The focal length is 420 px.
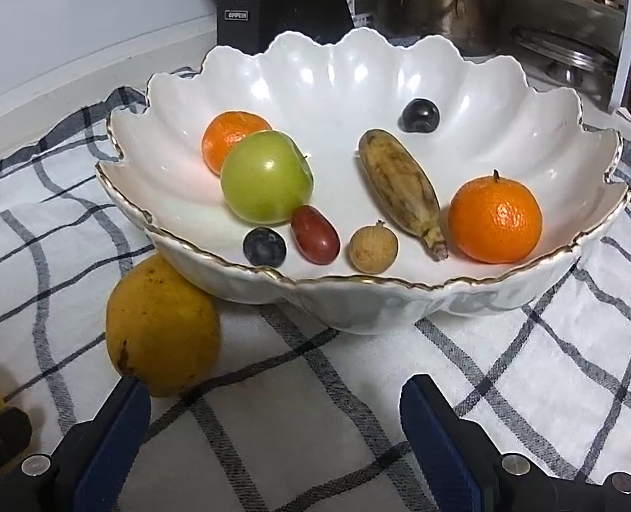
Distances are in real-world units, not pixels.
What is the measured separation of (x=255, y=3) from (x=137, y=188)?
312 mm

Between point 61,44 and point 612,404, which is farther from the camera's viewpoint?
point 61,44

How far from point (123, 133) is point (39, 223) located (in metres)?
0.113

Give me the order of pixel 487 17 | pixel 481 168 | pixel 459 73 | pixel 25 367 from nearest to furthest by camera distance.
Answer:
pixel 25 367 → pixel 481 168 → pixel 459 73 → pixel 487 17

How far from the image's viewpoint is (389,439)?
14.5 cm

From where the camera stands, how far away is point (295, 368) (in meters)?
0.169

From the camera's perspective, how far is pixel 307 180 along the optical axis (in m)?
0.208

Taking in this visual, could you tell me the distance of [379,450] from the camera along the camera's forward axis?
14.2cm

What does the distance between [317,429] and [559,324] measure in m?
0.128

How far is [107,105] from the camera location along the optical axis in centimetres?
37.9

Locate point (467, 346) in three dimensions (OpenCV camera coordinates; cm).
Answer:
(6.8, 3.9, 17.4)

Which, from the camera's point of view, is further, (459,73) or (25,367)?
(459,73)

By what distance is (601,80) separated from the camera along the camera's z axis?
45.1 centimetres

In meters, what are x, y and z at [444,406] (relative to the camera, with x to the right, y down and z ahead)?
(0.033, 0.037, 0.095)

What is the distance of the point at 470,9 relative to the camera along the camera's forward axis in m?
0.445

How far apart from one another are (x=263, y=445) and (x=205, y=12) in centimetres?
51.3

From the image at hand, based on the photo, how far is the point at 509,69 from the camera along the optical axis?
0.263 metres

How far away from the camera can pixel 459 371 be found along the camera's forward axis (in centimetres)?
16.5

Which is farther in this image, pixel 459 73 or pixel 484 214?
pixel 459 73

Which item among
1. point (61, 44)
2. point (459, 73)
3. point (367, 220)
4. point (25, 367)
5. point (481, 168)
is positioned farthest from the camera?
point (61, 44)

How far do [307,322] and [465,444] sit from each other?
112 mm

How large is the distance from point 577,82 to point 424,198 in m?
0.434

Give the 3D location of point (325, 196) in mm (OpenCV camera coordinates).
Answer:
(6, -35, 244)
